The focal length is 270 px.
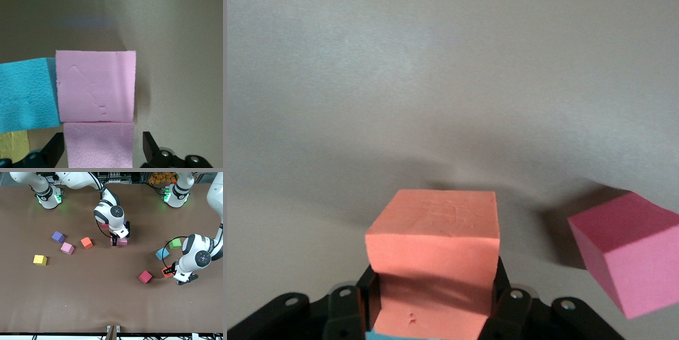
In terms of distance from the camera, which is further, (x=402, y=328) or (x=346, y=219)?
(x=346, y=219)

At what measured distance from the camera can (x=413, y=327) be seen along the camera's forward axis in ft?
0.469

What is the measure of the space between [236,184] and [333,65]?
132mm

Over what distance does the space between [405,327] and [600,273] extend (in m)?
0.154

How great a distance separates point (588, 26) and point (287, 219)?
0.290 m

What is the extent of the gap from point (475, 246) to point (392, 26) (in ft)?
0.551

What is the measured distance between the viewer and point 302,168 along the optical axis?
0.227 meters

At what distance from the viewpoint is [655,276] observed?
0.610 ft

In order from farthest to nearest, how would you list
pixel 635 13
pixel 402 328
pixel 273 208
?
pixel 273 208
pixel 635 13
pixel 402 328

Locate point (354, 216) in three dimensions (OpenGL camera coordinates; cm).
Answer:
(-8.7, -3.8, -23.8)

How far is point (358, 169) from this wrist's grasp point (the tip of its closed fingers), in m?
0.114

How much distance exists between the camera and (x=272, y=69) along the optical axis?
0.207 m

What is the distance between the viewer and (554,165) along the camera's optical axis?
0.227 m

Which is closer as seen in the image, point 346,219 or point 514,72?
point 514,72

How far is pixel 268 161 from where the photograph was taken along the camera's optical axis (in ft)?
0.739

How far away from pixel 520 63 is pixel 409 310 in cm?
18.2

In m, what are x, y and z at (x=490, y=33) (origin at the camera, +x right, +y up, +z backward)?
(0.026, 0.103, -0.201)

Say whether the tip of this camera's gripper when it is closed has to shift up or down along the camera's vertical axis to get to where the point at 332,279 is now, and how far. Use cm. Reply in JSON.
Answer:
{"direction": "down", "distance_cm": 3.6}

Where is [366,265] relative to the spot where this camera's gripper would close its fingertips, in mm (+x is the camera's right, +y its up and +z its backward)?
(-71, -23, -86)

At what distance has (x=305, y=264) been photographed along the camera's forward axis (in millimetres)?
250

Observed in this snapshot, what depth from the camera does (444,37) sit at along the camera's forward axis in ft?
0.661

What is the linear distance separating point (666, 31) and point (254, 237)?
37.5 cm

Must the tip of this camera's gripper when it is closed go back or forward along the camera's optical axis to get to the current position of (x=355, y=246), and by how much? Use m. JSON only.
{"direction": "forward", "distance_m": 0.081}

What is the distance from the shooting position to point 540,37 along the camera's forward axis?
20.1 centimetres

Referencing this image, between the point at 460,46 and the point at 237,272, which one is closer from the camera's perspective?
the point at 460,46

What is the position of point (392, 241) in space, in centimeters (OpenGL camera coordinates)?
(-2.9, -3.1, -12.7)

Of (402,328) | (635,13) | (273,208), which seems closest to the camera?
(402,328)
